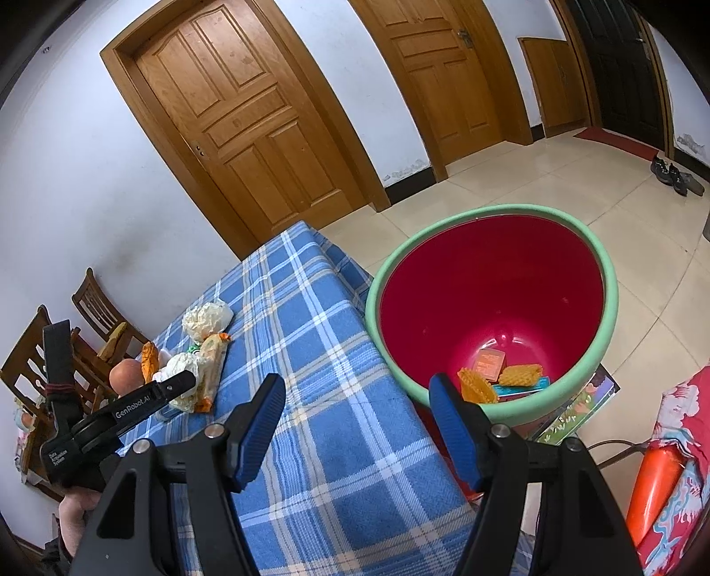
The depth of the spot at pixel (157,293) is 1.5 metres.
Along the camera's viewing axis, the spot at pixel (416,95) is 1.2 metres out.
The spot at pixel (210,196) lies at roughly 1.3 metres from the camera.
Between the spot at pixel (452,305) and the spot at pixel (150,354), the more distant from the lens is the spot at pixel (452,305).
The camera sees the spot at pixel (524,260) at a depth of 0.3 metres.
Measured from the camera, the spot at pixel (196,227) is 1.4 metres away.
The segment joining the spot at pixel (524,260) and the spot at pixel (157,293) has a length of 2.0 metres.
